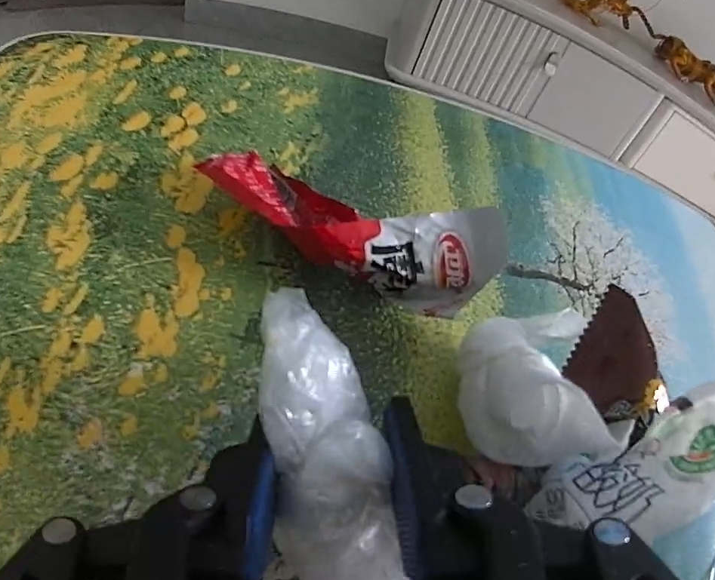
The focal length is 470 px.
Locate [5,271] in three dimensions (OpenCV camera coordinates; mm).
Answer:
(-132, -7, 137)

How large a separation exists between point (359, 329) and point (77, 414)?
0.329 ft

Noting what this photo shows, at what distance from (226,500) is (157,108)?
19.8 cm

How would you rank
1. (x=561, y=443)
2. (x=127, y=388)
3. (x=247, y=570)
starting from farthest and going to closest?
(x=127, y=388) > (x=561, y=443) > (x=247, y=570)

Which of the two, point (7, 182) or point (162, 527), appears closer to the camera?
point (162, 527)

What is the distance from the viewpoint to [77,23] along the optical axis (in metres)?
1.04

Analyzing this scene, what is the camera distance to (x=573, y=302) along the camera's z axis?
20.3 cm

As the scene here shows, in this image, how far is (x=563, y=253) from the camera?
0.22 meters

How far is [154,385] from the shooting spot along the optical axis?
134mm

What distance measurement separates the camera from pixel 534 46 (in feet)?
2.73

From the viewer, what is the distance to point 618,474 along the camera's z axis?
0.326 ft

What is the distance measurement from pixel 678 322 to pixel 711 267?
0.10 m

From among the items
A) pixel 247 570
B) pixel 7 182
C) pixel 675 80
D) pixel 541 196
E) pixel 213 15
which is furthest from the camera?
pixel 213 15

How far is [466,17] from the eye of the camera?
31.91 inches

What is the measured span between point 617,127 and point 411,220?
1.07 meters

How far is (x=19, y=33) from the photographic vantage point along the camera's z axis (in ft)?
3.17

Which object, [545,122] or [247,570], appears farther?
[545,122]

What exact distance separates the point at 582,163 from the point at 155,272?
0.885ft

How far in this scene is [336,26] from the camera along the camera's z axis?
1135mm

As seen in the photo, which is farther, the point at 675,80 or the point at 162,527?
the point at 675,80

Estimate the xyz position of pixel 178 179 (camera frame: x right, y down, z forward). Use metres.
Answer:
(-0.075, -0.047, 0.182)

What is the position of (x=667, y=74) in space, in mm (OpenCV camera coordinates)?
(769, -527, 863)

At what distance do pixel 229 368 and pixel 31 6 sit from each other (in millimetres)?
1704
